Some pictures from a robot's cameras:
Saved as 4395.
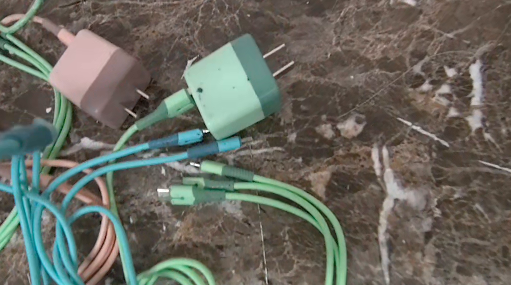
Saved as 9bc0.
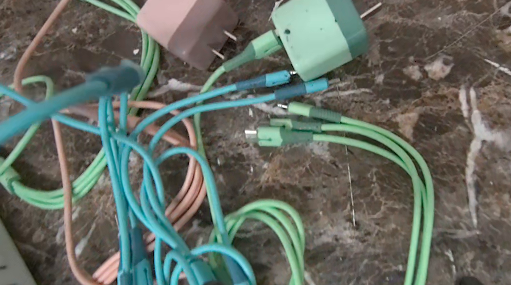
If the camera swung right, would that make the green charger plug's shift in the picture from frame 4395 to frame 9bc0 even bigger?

No.

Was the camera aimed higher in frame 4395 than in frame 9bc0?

Yes.

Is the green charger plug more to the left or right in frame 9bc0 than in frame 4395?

Right.

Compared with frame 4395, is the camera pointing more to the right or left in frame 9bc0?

Left.

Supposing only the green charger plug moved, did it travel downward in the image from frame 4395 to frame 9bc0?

No.

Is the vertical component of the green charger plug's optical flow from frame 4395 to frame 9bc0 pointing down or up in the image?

Up.

